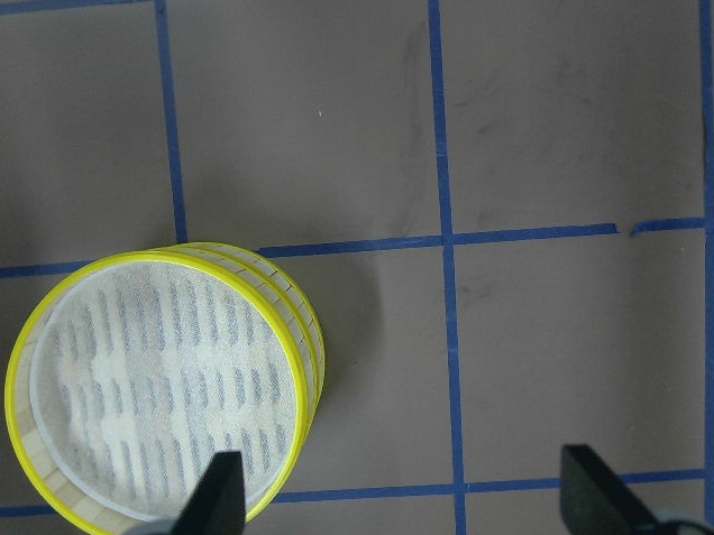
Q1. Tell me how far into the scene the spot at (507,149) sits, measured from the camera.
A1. 46.0cm.

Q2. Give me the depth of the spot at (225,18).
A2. 45.8cm.

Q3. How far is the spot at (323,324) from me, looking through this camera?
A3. 48.2cm.

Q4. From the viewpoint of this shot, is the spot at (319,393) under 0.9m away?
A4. Yes.

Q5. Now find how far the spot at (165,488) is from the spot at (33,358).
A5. 14.2cm.

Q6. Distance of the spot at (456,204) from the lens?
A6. 46.7cm.

